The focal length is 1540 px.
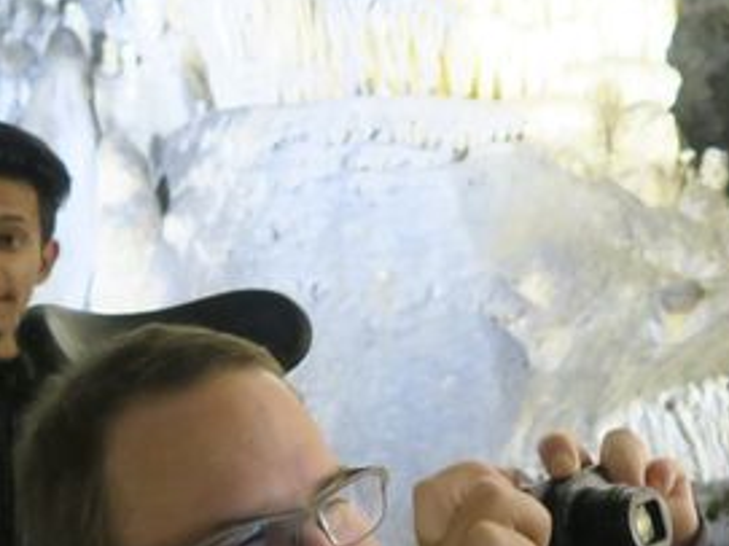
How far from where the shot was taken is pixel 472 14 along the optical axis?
3.99 metres

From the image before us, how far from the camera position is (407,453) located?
3.68 m

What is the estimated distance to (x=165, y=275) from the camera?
4.05m

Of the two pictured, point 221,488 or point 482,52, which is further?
point 482,52

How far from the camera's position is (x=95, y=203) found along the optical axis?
162 inches

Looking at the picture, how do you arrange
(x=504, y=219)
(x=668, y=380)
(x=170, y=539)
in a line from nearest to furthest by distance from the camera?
(x=170, y=539) < (x=668, y=380) < (x=504, y=219)

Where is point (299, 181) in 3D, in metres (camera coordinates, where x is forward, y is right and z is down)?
(4.00, -0.16, -0.23)

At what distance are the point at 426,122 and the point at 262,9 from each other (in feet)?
1.82

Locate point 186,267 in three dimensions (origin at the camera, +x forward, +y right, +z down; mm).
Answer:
(4052, -455, -13)

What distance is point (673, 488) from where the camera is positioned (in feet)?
2.70

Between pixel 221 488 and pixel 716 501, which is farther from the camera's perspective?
pixel 716 501

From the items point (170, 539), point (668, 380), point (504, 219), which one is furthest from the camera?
point (504, 219)

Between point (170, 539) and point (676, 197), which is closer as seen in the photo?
point (170, 539)

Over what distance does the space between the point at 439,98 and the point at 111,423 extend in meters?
3.27

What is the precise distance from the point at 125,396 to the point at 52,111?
338cm

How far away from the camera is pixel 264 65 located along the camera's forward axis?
413 cm

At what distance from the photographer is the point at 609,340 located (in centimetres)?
355

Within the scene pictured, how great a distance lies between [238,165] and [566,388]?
109 cm

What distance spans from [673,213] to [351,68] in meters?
0.93

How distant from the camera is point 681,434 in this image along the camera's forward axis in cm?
324

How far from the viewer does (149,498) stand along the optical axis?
2.53ft

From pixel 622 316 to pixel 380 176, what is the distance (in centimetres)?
75

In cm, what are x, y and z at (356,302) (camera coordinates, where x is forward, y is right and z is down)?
(388, -2, 7)
